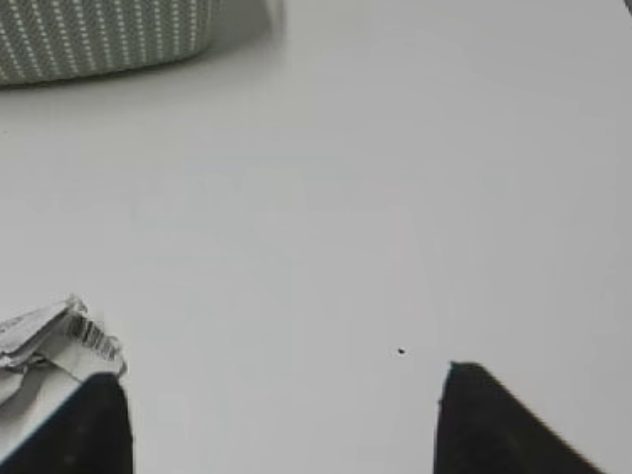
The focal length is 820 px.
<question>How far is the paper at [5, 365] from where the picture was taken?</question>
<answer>Roughly 0.354 m.</answer>
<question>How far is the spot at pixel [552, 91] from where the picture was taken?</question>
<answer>Roughly 0.499 m.</answer>
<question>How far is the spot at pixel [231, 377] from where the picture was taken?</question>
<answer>Roughly 0.373 m.</answer>
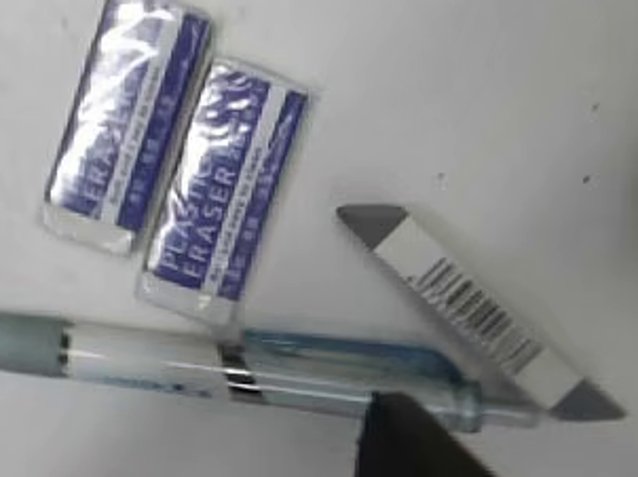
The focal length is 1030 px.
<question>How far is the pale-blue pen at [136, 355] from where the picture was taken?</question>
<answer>Roughly 0.203 m.</answer>
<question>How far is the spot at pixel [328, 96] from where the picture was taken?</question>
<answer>Roughly 0.197 m.</answer>
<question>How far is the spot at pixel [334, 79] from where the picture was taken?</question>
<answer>Roughly 0.197 m.</answer>
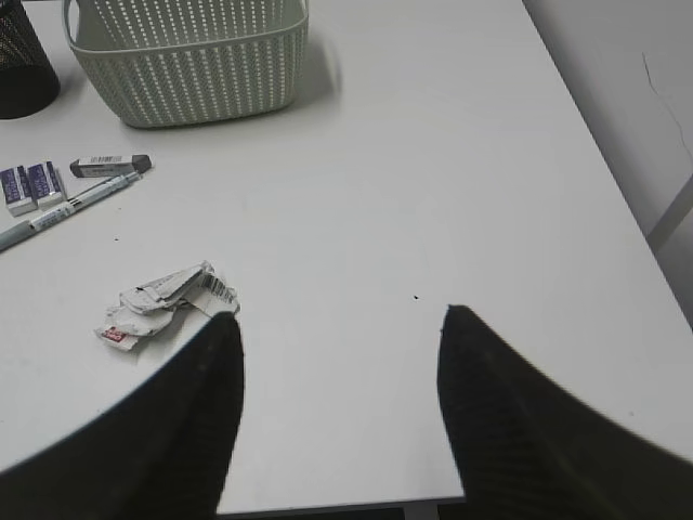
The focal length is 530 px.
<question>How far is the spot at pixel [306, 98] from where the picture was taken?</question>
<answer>Roughly 0.527 m.</answer>
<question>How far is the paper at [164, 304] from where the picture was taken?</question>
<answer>Roughly 0.359 m.</answer>
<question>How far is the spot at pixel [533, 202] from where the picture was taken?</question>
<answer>Roughly 0.440 m.</answer>
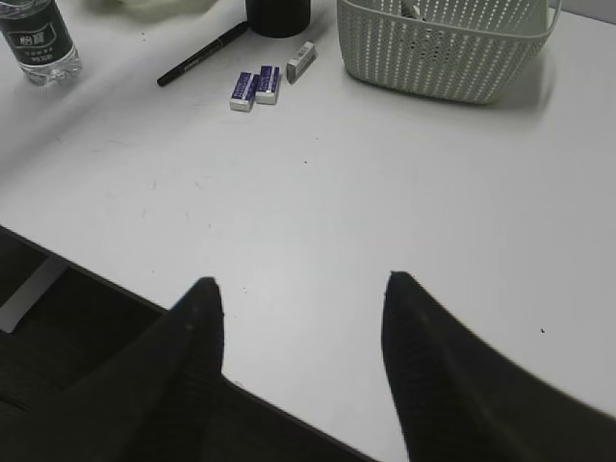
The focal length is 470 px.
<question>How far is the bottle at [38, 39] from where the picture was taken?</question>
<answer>Roughly 0.458 m.</answer>
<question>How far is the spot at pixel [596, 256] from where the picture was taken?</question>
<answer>Roughly 0.382 m.</answer>
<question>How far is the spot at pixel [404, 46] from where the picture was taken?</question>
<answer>Roughly 0.444 m.</answer>
